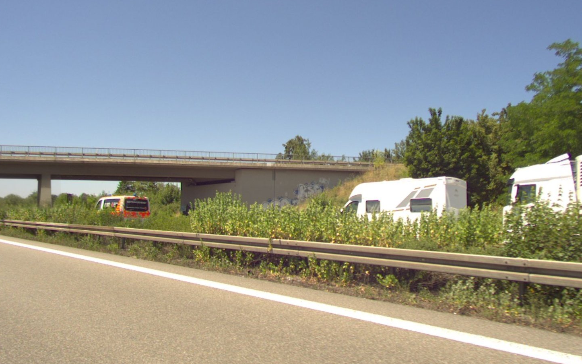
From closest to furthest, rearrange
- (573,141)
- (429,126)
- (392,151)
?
1. (573,141)
2. (429,126)
3. (392,151)

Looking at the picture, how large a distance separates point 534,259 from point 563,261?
52 centimetres

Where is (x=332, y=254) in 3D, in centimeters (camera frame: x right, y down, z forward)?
(76, 128, 724)

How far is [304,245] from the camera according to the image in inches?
300

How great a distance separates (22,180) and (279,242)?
164 ft

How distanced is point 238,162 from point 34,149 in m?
19.9

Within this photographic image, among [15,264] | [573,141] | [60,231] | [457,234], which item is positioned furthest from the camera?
[573,141]

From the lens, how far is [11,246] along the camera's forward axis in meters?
15.3

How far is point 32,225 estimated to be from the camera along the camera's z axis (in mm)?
18901

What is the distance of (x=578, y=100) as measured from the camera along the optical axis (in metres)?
23.7

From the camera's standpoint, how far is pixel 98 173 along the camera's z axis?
4232cm

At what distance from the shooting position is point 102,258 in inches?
450

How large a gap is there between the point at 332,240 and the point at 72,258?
7947mm

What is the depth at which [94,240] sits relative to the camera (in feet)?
50.2

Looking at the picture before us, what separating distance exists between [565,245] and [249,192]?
38.3m

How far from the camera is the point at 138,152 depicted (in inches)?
1626

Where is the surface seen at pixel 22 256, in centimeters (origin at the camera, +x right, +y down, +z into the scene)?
(-784, 213, 1180)

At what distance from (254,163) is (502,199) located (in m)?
31.3

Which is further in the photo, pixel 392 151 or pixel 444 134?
pixel 392 151

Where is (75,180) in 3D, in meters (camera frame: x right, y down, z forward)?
(-25.26, -0.14, 47.72)

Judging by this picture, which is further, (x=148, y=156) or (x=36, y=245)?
(x=148, y=156)

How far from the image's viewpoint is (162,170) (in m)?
43.1
